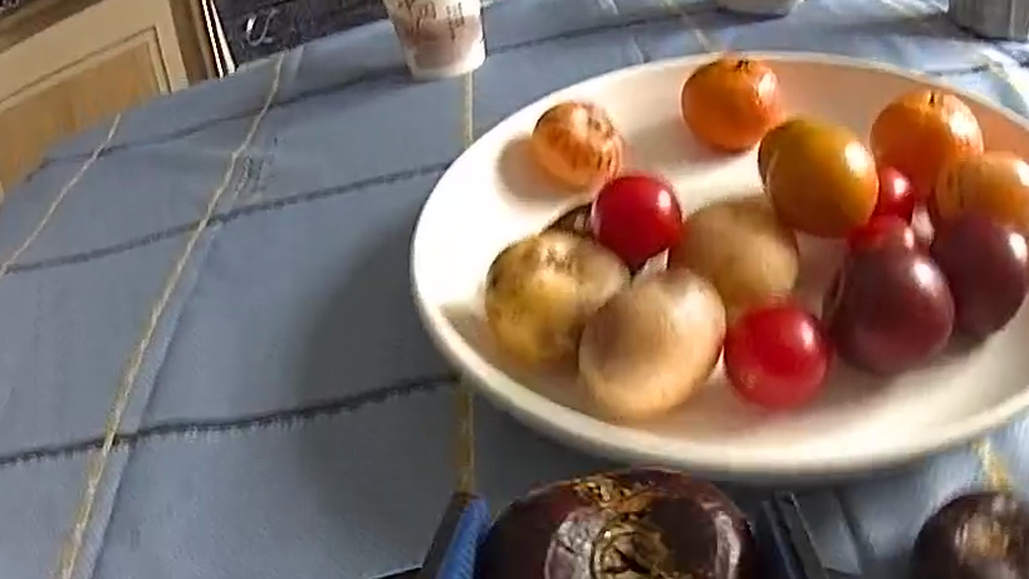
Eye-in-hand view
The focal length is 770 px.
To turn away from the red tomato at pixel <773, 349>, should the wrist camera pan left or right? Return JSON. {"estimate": "left"}
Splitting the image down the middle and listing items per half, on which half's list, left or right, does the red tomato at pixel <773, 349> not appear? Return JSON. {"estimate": "left"}
